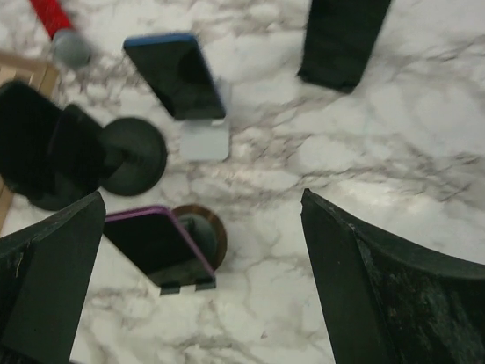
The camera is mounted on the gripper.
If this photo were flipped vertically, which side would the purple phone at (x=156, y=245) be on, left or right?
left
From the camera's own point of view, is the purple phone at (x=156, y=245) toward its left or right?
left
